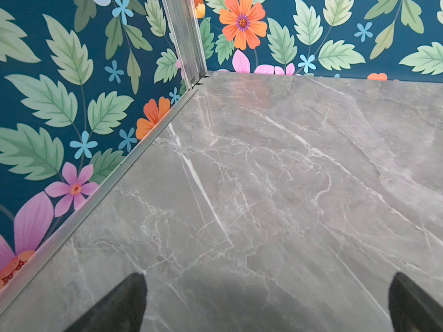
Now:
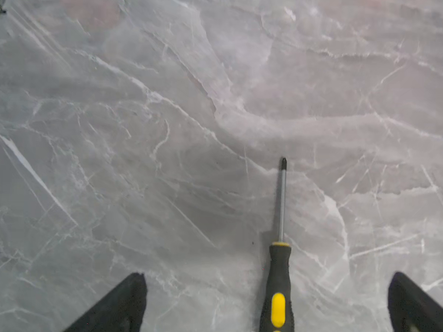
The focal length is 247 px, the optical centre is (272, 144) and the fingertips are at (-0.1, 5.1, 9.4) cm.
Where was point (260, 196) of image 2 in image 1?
out of view
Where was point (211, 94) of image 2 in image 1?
[373, 160]
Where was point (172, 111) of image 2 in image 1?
[334, 166]
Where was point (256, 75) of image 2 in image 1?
[422, 153]
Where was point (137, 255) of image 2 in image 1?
[295, 304]
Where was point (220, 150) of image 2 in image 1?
[390, 213]
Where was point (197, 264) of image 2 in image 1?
out of view
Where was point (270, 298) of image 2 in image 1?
out of view
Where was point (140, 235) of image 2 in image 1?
[299, 280]
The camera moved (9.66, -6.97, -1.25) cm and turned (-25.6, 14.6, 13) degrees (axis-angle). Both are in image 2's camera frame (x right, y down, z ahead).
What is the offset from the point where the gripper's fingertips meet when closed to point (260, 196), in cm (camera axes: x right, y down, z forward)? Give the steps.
In image 1: out of view, so can't triangulate
Depth ≈ 23.0 cm
Right of the camera ≈ -1.1 cm
Down from the camera ≈ 4.6 cm
Offset = (right, down, depth) − fingertips = (-1.1, 4.6, 23.0) − (-0.1, 5.1, 9.4) = (-1.0, -0.5, 13.6) cm
Between the fingers? no
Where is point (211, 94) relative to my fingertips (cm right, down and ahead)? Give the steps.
In image 1: (373, 160)
Lens distortion: small
Corrected for the turn = (373, 160) rotated by (25.6, -14.6, -13) degrees = (299, 31)
Parallax in x = 299 − 211 = 88 px
Pixels from centre = 299 − 272 = 27 px
Depth = (focal length × move right − pixels from centre × move ahead) ÷ parallax = (247 × 9.66 − 27 × (-1.25)) ÷ 88 = (2386.02 − (-33.75)) ÷ 88 = 2419.77 ÷ 88 = 27.5 cm
Right of the camera ≈ -6.8 cm
Down from the camera ≈ -5.2 cm
Offset = (right, down, depth) − fingertips = (-6.8, -5.2, 27.5) − (-0.1, 5.1, 9.4) = (-6.7, -10.3, 18.1) cm
Between the fingers? no
